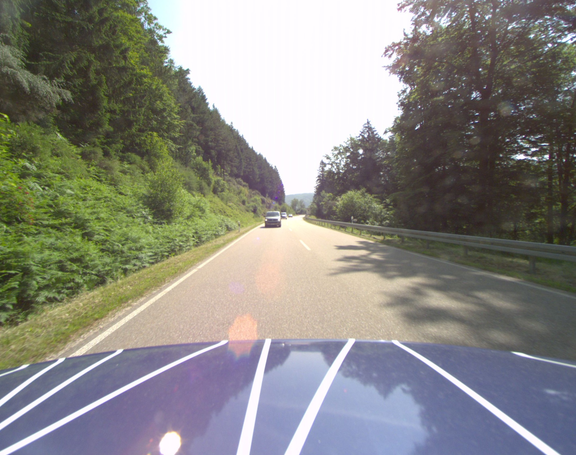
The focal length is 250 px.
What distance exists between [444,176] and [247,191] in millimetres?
58795

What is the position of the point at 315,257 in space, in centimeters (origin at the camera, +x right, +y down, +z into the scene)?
(98, 112, 964)

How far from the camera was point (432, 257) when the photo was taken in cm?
932

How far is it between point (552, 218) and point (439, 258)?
128 feet

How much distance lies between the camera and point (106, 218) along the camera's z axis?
30.4 feet

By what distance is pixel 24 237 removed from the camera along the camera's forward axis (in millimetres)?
5339

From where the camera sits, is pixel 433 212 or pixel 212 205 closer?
pixel 433 212

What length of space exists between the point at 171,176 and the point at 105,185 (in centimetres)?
368

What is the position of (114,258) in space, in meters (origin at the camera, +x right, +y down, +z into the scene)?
(-5.12, 0.91, 6.94)

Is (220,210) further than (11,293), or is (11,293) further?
(220,210)

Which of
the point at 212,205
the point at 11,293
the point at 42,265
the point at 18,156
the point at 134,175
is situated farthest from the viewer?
the point at 212,205

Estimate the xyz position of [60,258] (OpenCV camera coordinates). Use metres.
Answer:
(-5.92, 0.81, 6.01)

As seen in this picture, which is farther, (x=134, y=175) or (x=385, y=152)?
(x=385, y=152)

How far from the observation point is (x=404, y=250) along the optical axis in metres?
11.1

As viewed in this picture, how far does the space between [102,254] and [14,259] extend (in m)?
2.58

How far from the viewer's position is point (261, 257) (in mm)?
9697

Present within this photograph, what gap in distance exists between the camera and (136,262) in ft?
26.3

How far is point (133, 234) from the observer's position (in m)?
9.44

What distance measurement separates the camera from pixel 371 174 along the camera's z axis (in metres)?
63.3

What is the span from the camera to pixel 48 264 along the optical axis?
501 centimetres

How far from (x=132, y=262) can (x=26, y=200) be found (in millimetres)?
3222

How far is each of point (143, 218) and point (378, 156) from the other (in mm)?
60790

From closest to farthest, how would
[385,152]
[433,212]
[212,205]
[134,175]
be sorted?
1. [134,175]
2. [433,212]
3. [212,205]
4. [385,152]
